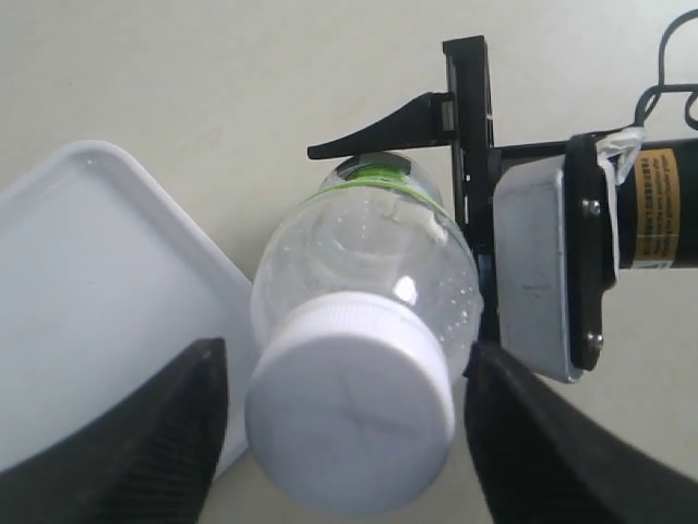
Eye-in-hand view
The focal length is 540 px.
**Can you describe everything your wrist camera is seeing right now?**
A clear bottle with a white cap is in the middle of the view, with the cap towards the camera and a bit of green near its far end. A white tray lies to the left on a pale surface, and a black and grey device with a cable is on the right. Two blurry dark gripper fingers show at the bottom edge.

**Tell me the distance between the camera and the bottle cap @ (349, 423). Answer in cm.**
9.2 cm.

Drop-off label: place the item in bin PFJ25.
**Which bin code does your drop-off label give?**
PFJ25

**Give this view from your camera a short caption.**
White-capped clear bottle beside a white tray

